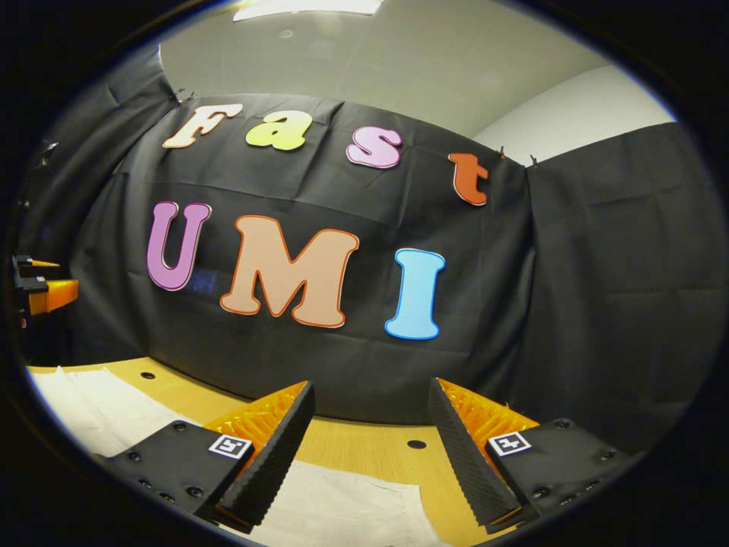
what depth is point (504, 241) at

about 80.9 centimeters

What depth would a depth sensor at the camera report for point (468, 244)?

about 78.9 centimeters

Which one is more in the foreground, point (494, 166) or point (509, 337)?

point (509, 337)

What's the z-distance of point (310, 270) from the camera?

about 69.1 centimeters

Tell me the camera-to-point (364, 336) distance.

about 68.2 centimeters

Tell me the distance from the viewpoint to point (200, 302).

about 60.9 centimeters

